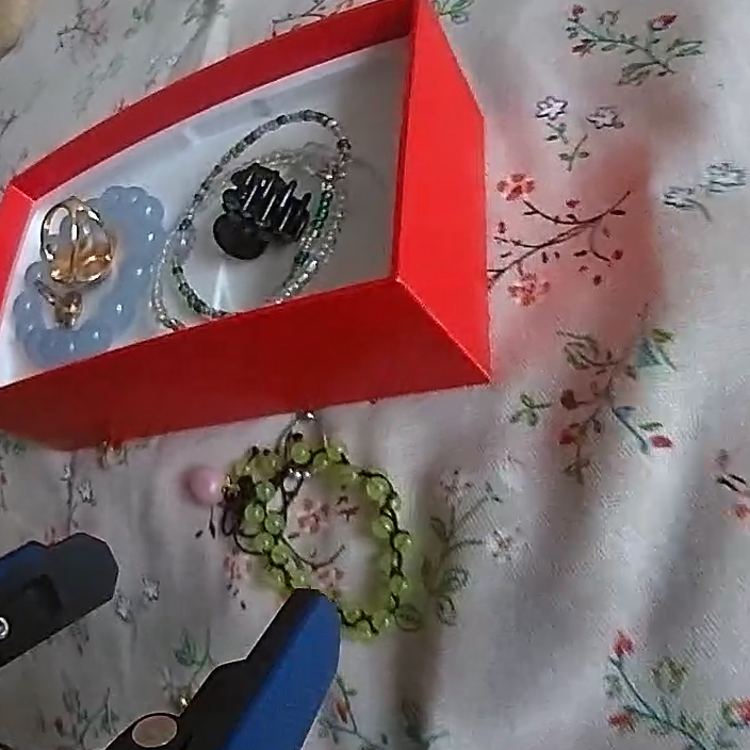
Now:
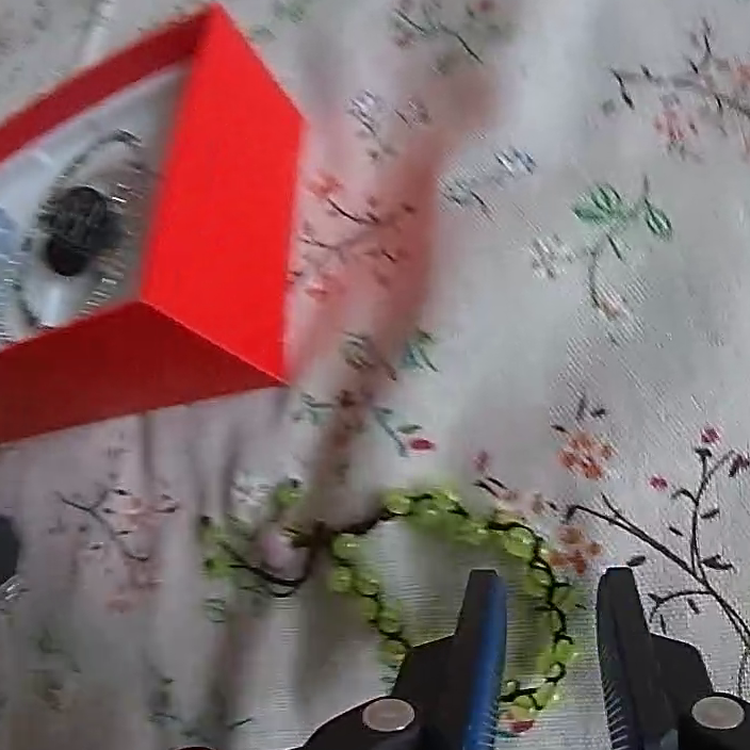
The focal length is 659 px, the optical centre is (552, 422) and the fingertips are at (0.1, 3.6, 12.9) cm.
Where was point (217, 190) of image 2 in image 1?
[437, 176]
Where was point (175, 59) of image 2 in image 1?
[370, 38]
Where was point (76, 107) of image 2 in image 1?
[241, 84]
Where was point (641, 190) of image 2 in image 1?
out of view
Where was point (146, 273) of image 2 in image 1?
[395, 249]
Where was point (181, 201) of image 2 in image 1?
[413, 179]
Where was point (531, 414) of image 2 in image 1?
out of view
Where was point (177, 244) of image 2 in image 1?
[414, 223]
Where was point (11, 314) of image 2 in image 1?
[169, 297]
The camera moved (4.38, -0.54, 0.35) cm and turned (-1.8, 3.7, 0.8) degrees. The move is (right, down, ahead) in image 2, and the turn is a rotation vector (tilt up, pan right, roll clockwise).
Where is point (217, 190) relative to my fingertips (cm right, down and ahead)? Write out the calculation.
Match in image 1: (437, 176)
Lens distortion: too large to triangulate
Estimated depth ≈ 13.5 cm
Right of the camera ≈ -8.0 cm
Down from the camera ≈ -5.5 cm
Offset = (right, down, depth) − fingertips = (-8.0, -5.5, 13.5) − (0.1, 3.6, 12.9) = (-8.1, -9.1, 0.6) cm
Would the fingertips close on that exact spot? no
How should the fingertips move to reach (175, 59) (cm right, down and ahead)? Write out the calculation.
Match in image 1: (370, 38)
Lens distortion: too large to triangulate
Estimated depth ≈ 14.3 cm
Right of the camera ≈ -10.7 cm
Down from the camera ≈ -10.3 cm
Offset = (right, down, depth) − fingertips = (-10.7, -10.3, 14.3) − (0.1, 3.6, 12.9) = (-10.8, -13.9, 1.4) cm
Would the fingertips close on that exact spot? no
